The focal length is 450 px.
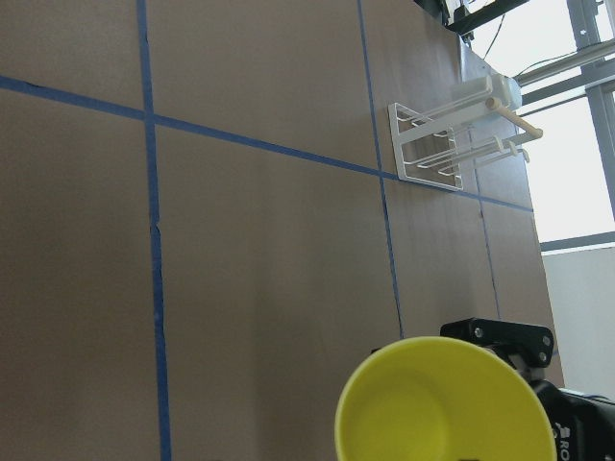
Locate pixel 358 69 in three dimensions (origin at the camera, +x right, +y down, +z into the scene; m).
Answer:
(0.082, -0.264, 0.720)

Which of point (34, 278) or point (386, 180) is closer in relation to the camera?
point (34, 278)

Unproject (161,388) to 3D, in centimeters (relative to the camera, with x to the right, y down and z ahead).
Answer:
(-12.6, 13.4, 38.6)

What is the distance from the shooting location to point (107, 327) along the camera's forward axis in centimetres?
36.1

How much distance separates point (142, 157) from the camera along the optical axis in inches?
16.18

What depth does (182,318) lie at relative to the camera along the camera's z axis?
0.411 metres

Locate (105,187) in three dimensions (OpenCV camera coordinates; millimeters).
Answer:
(-172, -39, 379)

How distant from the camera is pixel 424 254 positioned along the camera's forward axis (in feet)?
2.537

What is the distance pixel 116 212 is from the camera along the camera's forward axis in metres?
0.383

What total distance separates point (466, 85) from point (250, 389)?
23.78 inches

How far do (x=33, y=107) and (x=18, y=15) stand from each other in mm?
75

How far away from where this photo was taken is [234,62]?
1.697 ft

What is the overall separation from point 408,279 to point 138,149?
0.470 meters

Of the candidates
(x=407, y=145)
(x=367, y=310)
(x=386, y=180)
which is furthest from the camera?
(x=407, y=145)

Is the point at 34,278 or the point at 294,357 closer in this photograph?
the point at 34,278

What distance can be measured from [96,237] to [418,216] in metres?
0.555

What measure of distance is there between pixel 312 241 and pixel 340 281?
7.1 centimetres

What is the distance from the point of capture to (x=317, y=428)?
20.26 inches

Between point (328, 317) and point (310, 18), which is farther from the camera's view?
point (310, 18)

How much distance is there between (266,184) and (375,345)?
276 millimetres

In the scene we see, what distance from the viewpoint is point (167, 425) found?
383mm

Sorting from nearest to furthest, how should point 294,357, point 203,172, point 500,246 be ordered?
point 203,172
point 294,357
point 500,246

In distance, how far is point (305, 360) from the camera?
20.43 inches
